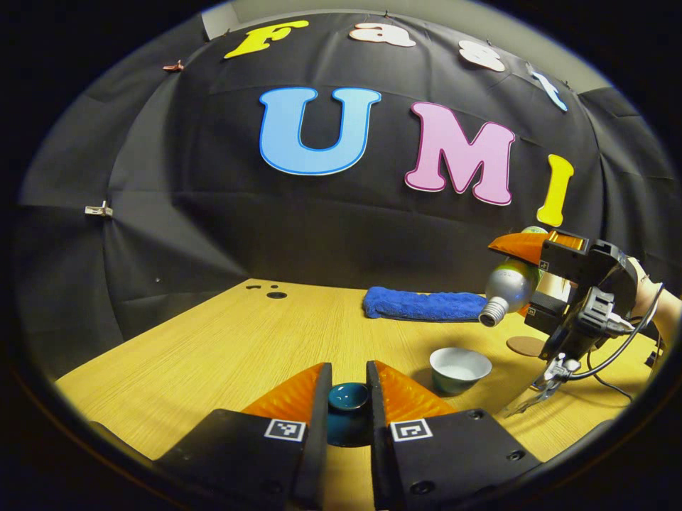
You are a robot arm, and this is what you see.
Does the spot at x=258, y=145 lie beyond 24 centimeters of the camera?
Yes
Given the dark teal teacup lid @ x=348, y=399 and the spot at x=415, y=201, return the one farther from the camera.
The spot at x=415, y=201
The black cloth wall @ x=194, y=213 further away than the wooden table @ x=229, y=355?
Yes
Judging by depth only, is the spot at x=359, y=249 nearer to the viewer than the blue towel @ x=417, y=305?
No
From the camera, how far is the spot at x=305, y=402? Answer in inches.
3.4 inches
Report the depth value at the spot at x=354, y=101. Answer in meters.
0.512 meters
